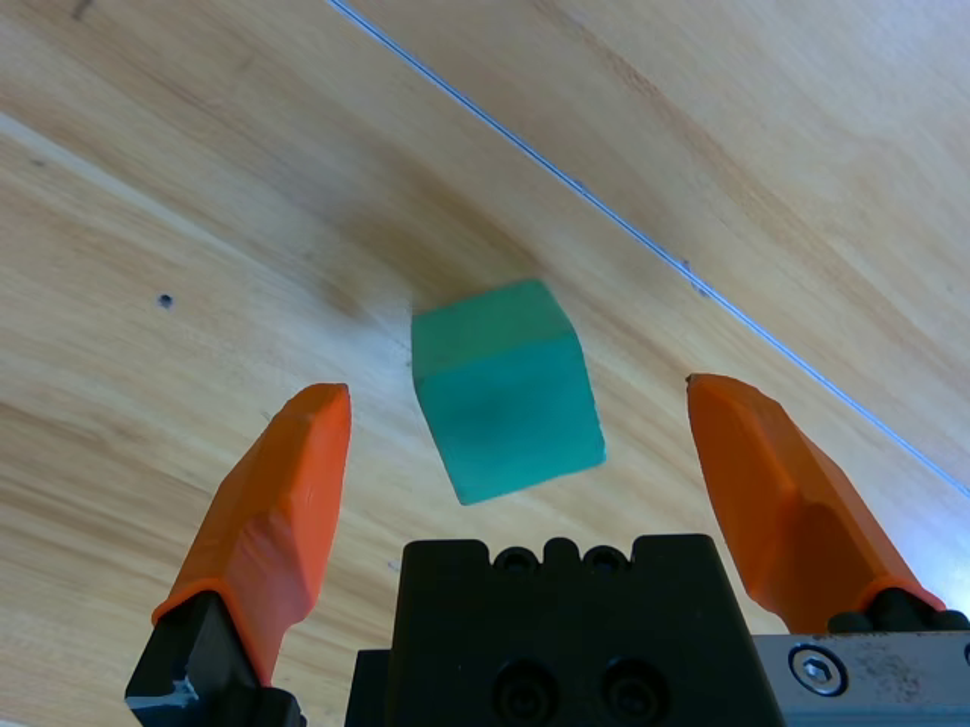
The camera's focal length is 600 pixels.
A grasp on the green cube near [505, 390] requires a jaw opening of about 1.6 inches.
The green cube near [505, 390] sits 5.6 inches from the camera.
